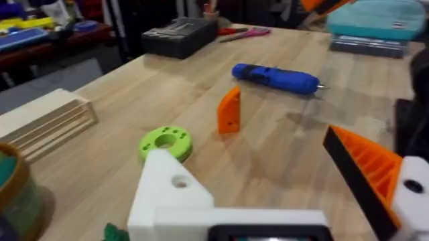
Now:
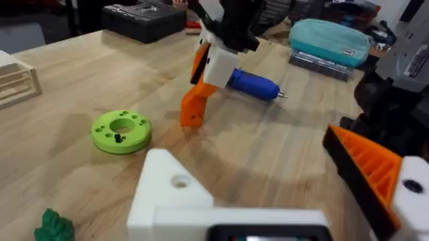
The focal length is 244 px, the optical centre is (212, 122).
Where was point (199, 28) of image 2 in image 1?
[232, 33]
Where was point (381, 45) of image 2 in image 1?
out of view
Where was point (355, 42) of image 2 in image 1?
[407, 13]
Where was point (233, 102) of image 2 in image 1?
[271, 102]
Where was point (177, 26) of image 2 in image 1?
[209, 37]
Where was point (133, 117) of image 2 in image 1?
[174, 132]
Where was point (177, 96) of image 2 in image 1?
[214, 105]
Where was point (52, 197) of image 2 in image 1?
[112, 212]
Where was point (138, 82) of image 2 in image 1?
[177, 98]
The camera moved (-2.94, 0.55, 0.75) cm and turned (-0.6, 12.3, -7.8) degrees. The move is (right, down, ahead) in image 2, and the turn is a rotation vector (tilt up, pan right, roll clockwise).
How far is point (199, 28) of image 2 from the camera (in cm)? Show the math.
In image 1: (232, 33)
Lens distortion: small
Corrected for the turn = (232, 33) rotated by (0.6, -12.3, 7.8) degrees = (192, 30)
Shift in x = 192 - 199 = -7 px, too small to triangulate
Depth by eye ≈ 88.5 cm
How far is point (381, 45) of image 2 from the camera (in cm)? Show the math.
In image 1: out of view, so can't triangulate
Depth by eye ≈ 126.4 cm
